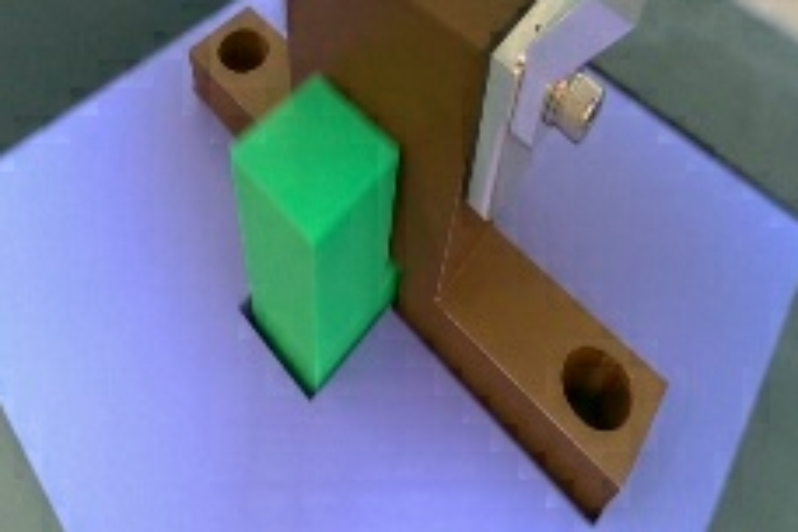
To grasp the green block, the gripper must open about 1.5 inches.
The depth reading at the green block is 5.1 inches.
